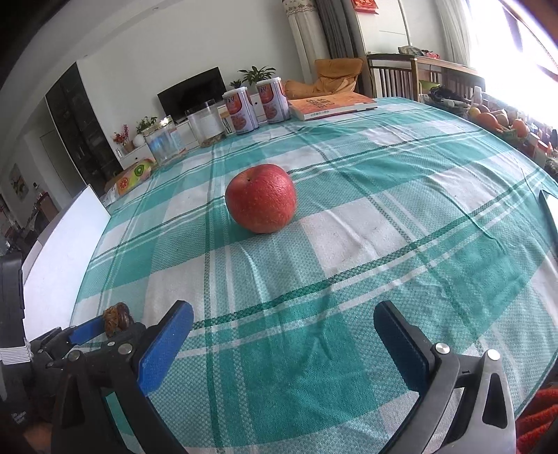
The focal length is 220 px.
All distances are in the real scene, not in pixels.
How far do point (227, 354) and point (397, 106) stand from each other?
64.4 cm

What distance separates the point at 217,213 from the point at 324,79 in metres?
2.319

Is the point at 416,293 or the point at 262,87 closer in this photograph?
the point at 416,293

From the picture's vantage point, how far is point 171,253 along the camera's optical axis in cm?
22.6

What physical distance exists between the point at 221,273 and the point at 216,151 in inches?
13.81

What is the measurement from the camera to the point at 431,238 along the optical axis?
0.505 feet

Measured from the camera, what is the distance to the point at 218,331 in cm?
14.6

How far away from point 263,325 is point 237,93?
0.497 m

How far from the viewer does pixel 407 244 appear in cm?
15.7

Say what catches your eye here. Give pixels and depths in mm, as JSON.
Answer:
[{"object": "apple", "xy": [261, 198], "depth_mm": 172}]

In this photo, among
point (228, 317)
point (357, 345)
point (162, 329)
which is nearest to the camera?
point (162, 329)

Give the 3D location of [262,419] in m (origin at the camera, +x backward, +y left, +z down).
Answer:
(-0.094, 0.012, 0.106)

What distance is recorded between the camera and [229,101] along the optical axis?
42.8cm

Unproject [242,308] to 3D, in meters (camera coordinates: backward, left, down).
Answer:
(-0.156, 0.030, 0.052)

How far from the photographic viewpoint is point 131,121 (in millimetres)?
2046

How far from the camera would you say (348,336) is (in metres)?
0.122

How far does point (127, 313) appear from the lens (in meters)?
0.160

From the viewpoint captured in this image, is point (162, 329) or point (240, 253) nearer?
point (162, 329)
